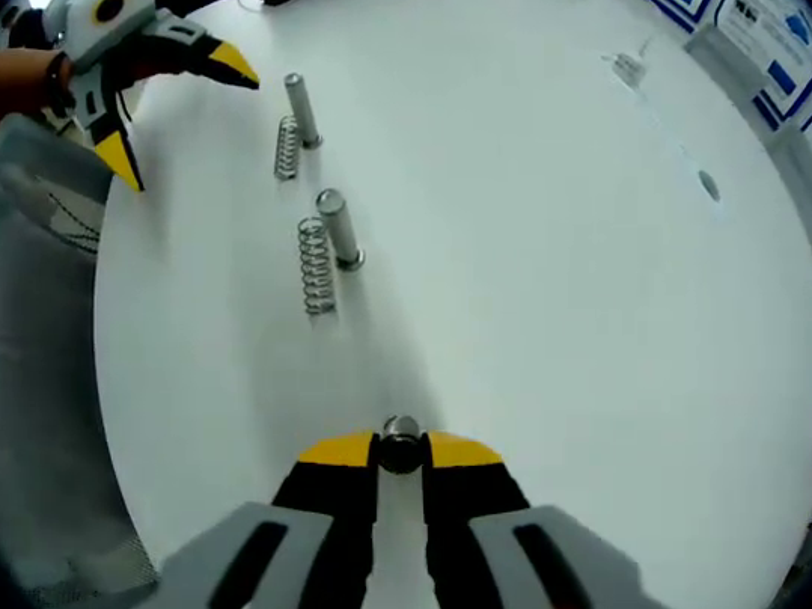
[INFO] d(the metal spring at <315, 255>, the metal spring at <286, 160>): 7.5 cm
